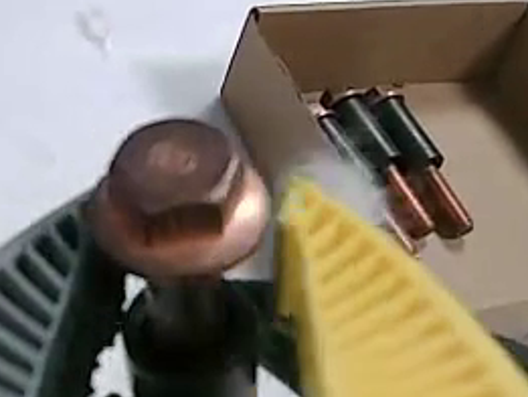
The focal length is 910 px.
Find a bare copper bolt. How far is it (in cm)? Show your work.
Position in the image: (181, 203)
Edges: (110, 164), (256, 246)
Span in the image = sqrt((256 - 110)^2 + (246 - 164)^2) = 167 px
Real span: about 2.0 cm
Depth = focal length * real span / span in the image = 910 * 2.0 / 167 = 10.9 cm
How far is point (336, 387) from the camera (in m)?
0.087
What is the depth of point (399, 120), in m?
0.379
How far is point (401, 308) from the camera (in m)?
0.099
